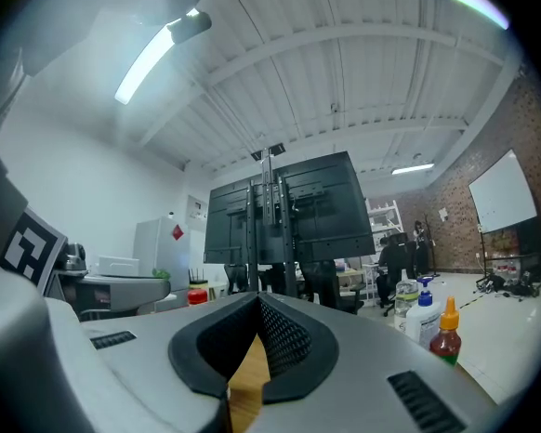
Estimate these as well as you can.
Operator: camera to the spot at pixel 145,212 distance pls
In cm, please. A rough figure will do. Just the number.
Robot: 174
Operator: How far apart are the spot at pixel 213,242 and the spot at pixel 227,225 in real space, point to point in cm? A rough figure will do. Just the number.
Robot: 21
Operator: Between the spot at pixel 321,299 and the spot at pixel 312,261, which is at greater depth?
Robot: spot at pixel 321,299
Operator: Which of the spot at pixel 213,242 and the spot at pixel 201,101 is at the front, depth-wise?
Robot: spot at pixel 213,242
Operator: How far off is the spot at pixel 359,226 from whoever took this picture in cm? A rough figure will do. Just the number.
Robot: 77
Operator: how far the spot at pixel 359,226 from the spot at pixel 312,261
In cm, please. A rough figure will do. Just the number.
Robot: 35
Operator: Please tell me the depth of the spot at pixel 227,225 as seen from the camera. In cm, please. A rough figure will do. Just the number.
Robot: 115
Operator: Roughly how far is the spot at pixel 145,212 from the spot at pixel 201,101 in the actual scene in cm? A rough figure will do. Just the number.
Robot: 186
